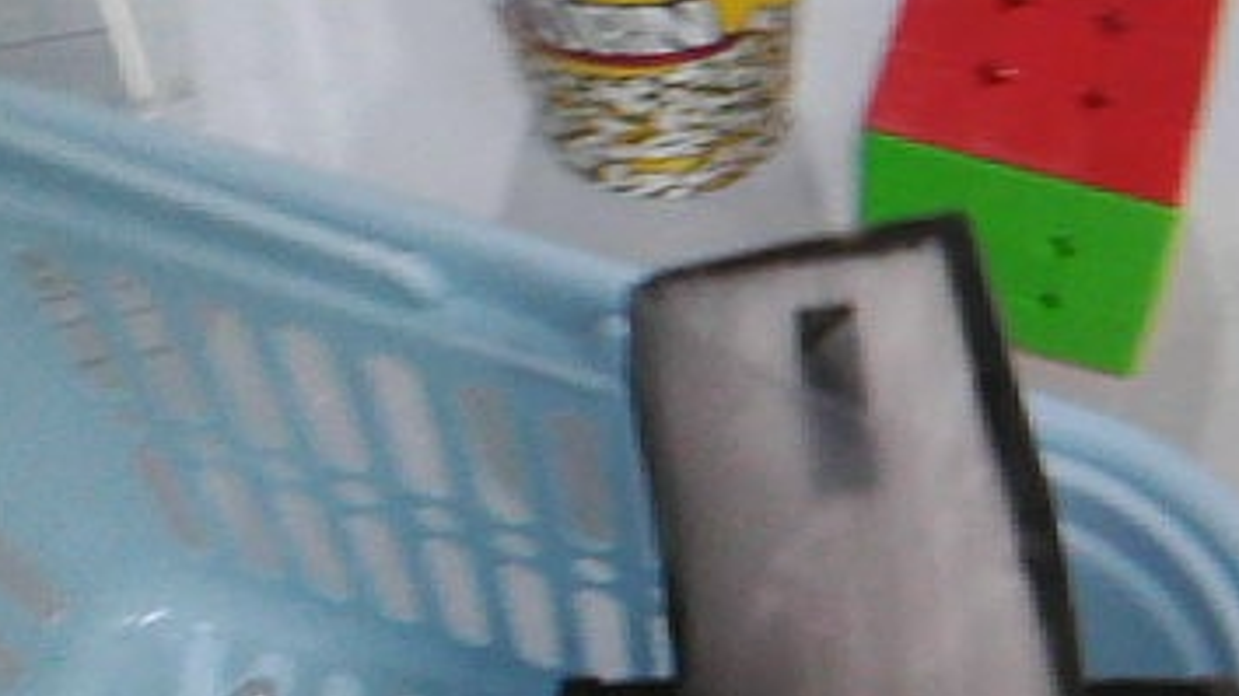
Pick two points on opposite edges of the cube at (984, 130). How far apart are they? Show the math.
Physical size ~ 8.6 cm
Edge pixels: (868, 102), (1187, 179)
Size in pixels = sqrt((1187 - 868)**2 + (179 - 102)**2) = 328 px
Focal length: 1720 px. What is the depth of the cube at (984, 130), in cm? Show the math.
Depth = focal length * physical size / size in pixels = 1720 * 8.6 / 328 = 45.1 cm
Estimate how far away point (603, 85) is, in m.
0.491
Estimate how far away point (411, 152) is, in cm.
55.4
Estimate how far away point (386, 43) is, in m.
0.578
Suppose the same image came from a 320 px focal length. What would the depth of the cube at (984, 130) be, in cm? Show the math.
Depth = focal length * physical size / size in pixels = 320 * 8.6 / 328 = 8.4 cm
